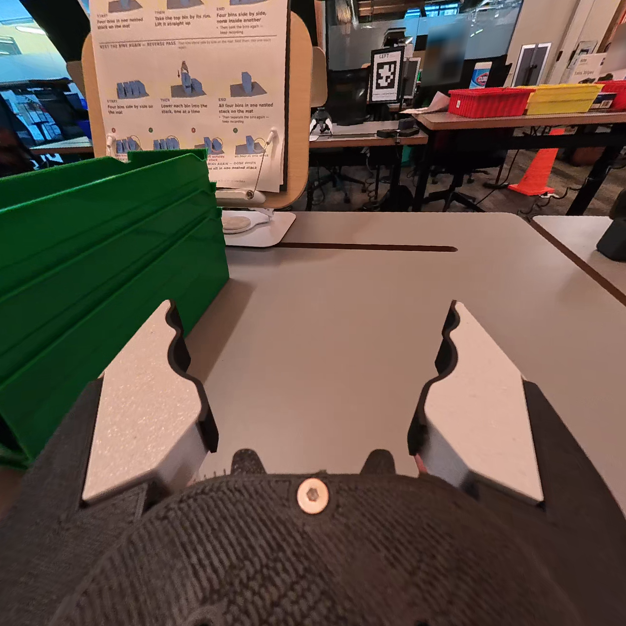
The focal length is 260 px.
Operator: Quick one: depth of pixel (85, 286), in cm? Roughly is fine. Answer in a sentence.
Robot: The camera sees pixel (85, 286) at a depth of 18 cm.
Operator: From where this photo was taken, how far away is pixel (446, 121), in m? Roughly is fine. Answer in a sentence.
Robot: The estimated depth of pixel (446, 121) from the camera is 1.30 m.
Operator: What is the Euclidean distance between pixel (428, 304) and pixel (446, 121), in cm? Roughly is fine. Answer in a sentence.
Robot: The distance separating pixel (428, 304) and pixel (446, 121) is roughly 144 cm.
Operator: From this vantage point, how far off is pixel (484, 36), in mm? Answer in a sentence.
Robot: Pixel (484, 36) has a depth from the camera of 4667 mm.
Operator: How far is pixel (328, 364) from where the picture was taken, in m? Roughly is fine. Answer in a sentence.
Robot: In camera coordinates, pixel (328, 364) has a depth of 0.27 m.
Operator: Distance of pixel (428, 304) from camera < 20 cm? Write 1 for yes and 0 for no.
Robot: 0
